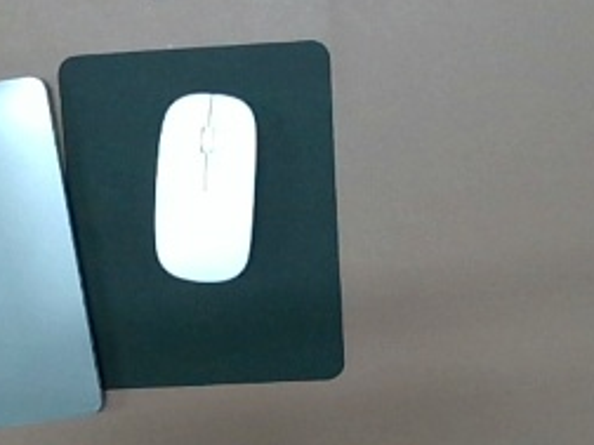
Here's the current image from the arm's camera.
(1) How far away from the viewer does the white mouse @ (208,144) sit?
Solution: 53.8 cm.
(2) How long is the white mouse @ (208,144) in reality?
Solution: 11.2 cm.
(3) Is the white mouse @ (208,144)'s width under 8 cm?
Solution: Yes.
